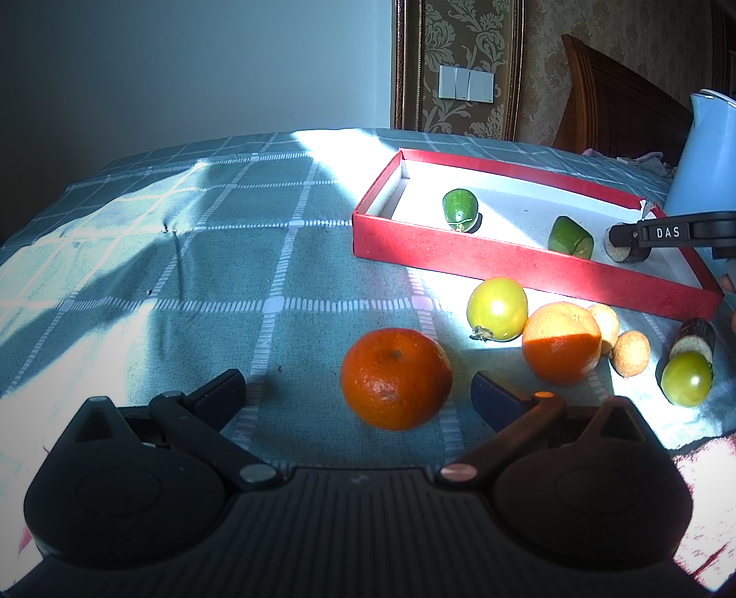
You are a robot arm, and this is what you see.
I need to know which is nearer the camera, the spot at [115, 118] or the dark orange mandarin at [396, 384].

The dark orange mandarin at [396, 384]

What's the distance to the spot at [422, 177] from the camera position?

Approx. 369 millimeters

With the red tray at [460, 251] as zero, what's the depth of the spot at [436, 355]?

Approx. -78 millimeters

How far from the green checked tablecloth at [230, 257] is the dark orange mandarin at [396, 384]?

Approx. 174 millimeters

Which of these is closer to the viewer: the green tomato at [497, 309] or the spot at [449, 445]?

The spot at [449, 445]

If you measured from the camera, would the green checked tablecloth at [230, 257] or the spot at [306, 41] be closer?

The green checked tablecloth at [230, 257]

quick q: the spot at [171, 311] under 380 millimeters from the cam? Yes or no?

Yes

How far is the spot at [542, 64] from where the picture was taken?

Approx. 814 millimeters

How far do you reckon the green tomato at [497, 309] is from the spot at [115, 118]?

Approx. 931 millimeters

